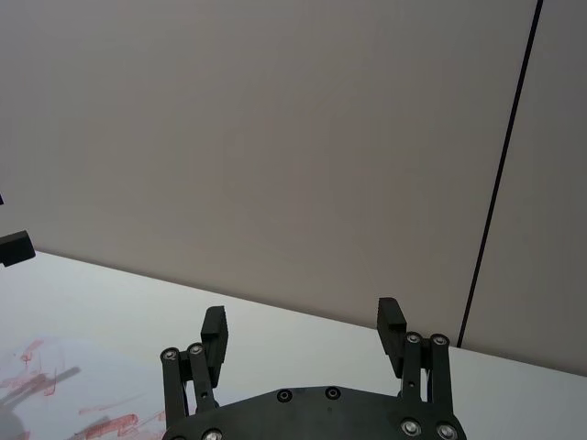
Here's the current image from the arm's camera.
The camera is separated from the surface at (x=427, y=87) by 0.38m.
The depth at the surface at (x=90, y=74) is 0.48m.
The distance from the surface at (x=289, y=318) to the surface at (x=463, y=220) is 0.24m.
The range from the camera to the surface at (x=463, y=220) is 0.41m.
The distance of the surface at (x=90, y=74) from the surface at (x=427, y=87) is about 0.44m.
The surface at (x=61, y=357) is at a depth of 0.39m.
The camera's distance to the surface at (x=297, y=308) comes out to 0.50m.
